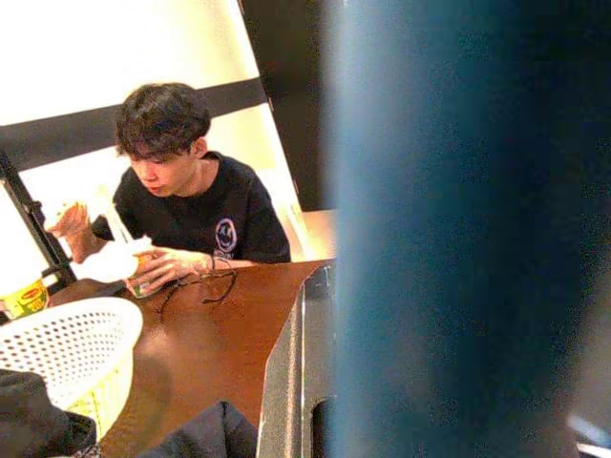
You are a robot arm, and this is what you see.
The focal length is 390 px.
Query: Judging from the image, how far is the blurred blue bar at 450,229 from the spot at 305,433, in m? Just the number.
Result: 0.038
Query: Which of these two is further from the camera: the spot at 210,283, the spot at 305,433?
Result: spot at 210,283
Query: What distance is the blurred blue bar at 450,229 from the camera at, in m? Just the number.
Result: 0.059
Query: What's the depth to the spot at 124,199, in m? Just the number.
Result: 0.987
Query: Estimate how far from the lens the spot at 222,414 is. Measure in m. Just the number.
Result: 0.306
